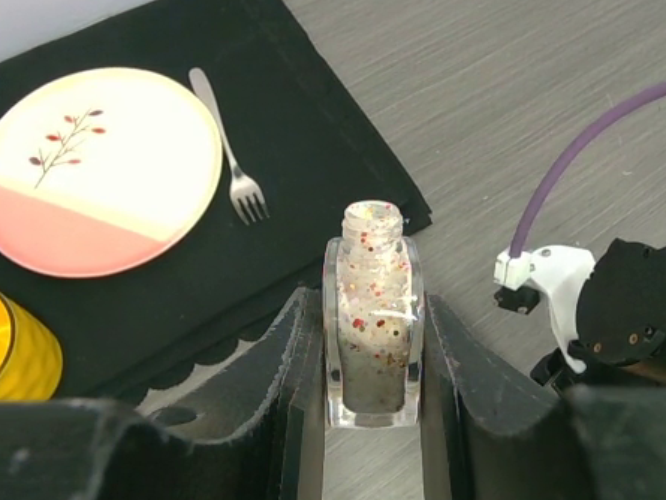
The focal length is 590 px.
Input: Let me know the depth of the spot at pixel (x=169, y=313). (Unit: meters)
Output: 0.476
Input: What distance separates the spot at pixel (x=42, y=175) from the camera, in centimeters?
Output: 52.6
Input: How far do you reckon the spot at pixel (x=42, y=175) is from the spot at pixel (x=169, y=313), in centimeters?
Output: 17.4
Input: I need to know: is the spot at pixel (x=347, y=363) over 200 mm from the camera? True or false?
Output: False
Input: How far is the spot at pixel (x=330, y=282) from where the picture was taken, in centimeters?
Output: 12.2
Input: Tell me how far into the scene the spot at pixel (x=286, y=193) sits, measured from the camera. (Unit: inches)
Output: 20.4
